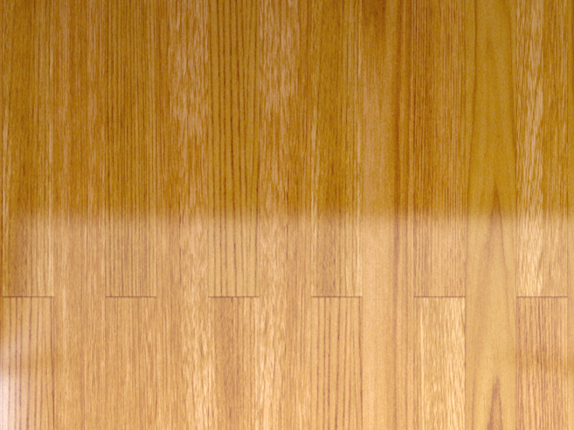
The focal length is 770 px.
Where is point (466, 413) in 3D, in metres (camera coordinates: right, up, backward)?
(0.09, -0.10, -0.40)

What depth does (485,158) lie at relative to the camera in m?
0.40

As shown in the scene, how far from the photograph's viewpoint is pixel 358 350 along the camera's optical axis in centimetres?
40

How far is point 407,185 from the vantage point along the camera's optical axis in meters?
0.40

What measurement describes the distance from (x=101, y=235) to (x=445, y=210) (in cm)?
17

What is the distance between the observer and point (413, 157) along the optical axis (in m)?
0.40

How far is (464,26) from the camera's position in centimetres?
40

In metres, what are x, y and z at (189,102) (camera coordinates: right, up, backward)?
(-0.05, 0.06, -0.39)

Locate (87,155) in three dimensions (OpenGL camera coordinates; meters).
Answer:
(-0.10, 0.03, -0.39)

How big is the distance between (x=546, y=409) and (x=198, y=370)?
18 centimetres

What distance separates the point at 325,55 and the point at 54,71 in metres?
0.14

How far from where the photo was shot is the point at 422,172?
0.40m

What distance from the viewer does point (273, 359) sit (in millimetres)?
394

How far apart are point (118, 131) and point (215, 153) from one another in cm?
5

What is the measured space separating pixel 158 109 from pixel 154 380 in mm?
138

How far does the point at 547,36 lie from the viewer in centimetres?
40

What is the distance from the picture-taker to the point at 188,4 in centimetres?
39

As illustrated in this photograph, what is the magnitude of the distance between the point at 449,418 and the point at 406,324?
0.05 meters
